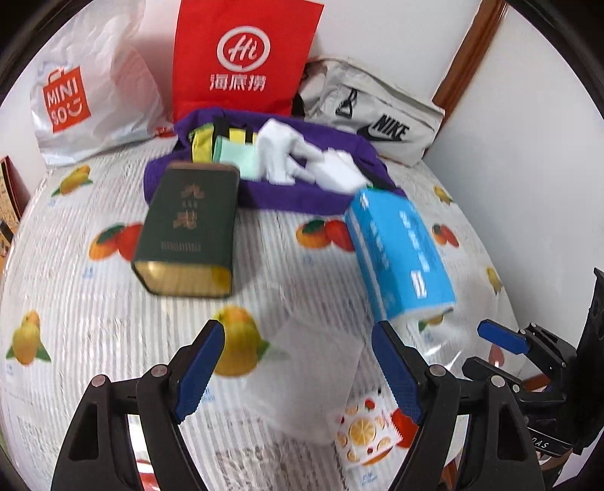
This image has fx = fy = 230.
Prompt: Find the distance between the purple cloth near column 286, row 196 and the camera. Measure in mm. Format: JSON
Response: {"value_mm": 265}

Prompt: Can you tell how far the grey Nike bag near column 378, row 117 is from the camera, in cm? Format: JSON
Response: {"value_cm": 37.6}

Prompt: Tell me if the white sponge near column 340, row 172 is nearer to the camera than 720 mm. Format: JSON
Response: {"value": true}

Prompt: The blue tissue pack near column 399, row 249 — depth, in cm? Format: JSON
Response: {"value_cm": 22.3}

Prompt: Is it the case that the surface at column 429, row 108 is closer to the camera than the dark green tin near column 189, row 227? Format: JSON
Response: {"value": false}

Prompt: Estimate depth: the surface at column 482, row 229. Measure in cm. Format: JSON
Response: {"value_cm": 52.1}

